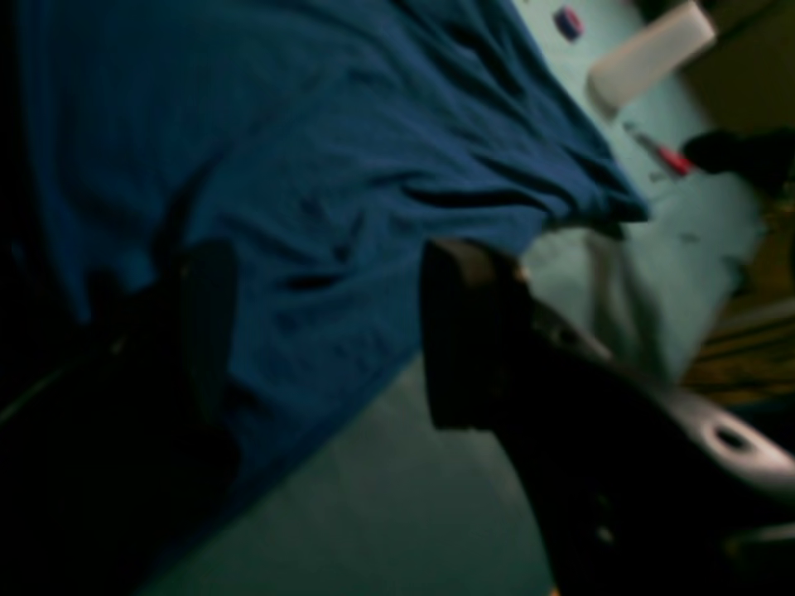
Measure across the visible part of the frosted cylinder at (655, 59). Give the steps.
Real size ≈ 6.8 cm
Endpoints: (637, 34), (666, 75)
Size in pixels = √((666 - 637)² + (75 - 34)²) = 50 px
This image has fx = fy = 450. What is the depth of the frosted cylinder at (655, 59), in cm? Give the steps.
Depth = focal length × real size / size in pixels = 450 × 6.8 / 50 = 61.2 cm
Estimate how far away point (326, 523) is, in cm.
19.8
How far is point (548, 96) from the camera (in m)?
0.47
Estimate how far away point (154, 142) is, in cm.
21.1
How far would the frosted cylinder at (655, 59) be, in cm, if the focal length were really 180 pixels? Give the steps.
Depth = focal length × real size / size in pixels = 180 × 6.8 / 50 = 24.5 cm
